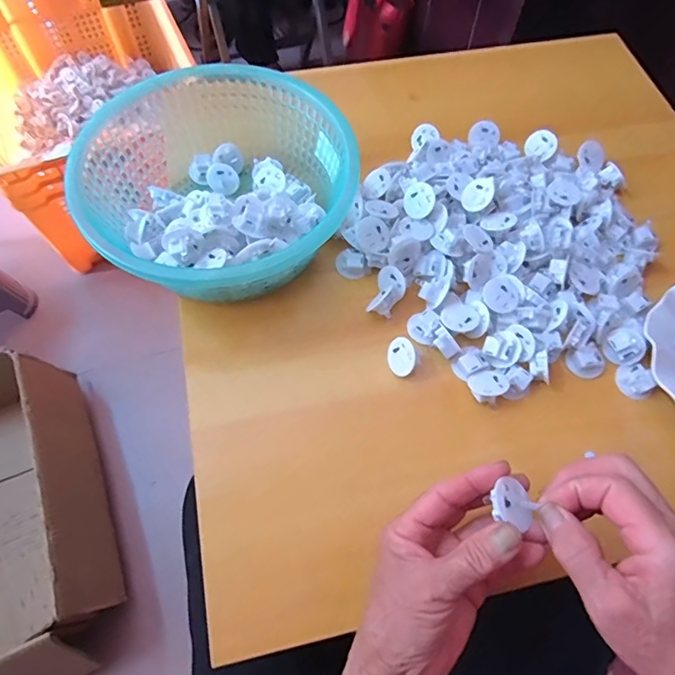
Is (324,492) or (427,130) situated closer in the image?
(324,492)

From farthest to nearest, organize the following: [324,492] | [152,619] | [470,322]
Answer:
[152,619] → [470,322] → [324,492]

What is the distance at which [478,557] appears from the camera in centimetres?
28.7

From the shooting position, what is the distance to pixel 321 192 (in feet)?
1.64

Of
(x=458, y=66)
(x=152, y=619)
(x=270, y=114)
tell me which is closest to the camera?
(x=270, y=114)

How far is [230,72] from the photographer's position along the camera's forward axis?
0.47 meters

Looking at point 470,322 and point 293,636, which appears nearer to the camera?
point 293,636

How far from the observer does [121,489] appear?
86.5 centimetres

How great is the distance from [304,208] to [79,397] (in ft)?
2.20

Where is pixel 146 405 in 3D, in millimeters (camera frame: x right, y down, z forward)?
(-401, 144, 1039)

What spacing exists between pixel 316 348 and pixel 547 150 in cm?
34.1

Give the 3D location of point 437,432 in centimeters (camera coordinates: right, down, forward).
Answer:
(8.4, 8.0, 41.4)

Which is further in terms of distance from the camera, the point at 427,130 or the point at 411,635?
the point at 427,130

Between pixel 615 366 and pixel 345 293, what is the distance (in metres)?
0.25

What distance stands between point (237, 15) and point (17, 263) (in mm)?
750

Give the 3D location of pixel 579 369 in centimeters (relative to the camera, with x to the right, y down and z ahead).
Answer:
(21.2, 2.8, 43.4)

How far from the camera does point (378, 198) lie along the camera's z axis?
0.50 m

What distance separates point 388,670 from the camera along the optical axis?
0.929 ft

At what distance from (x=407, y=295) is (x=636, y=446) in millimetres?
236

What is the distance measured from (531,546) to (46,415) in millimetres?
756

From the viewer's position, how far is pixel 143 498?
2.921 ft

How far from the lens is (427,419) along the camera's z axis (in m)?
0.42

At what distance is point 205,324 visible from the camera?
1.479 ft
